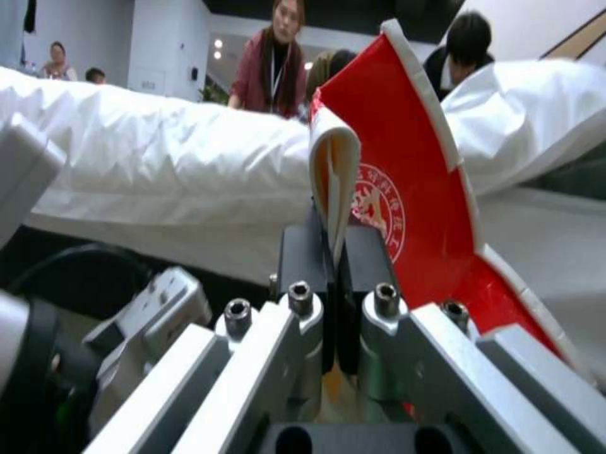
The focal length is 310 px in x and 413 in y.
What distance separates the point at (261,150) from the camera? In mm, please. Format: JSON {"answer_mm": 479}
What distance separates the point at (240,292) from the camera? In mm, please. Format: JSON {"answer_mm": 557}
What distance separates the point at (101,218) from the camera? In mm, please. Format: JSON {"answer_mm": 540}
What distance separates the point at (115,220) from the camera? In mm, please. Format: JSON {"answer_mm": 535}
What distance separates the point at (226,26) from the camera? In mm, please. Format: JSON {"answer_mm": 4866}
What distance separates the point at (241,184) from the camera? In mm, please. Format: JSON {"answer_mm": 474}
